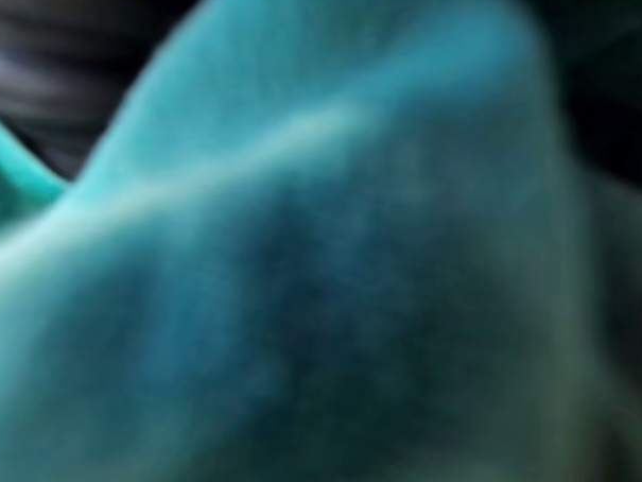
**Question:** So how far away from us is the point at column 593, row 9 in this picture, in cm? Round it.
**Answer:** 8 centimetres.

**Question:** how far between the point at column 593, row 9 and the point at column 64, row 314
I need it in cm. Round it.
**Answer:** 12 centimetres.

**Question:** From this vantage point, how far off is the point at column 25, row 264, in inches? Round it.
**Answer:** 2 inches.

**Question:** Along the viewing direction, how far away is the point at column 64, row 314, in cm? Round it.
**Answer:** 4 centimetres.

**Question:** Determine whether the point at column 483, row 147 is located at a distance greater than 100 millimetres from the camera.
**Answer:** No.

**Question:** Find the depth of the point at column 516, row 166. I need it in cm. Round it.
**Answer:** 7 centimetres.

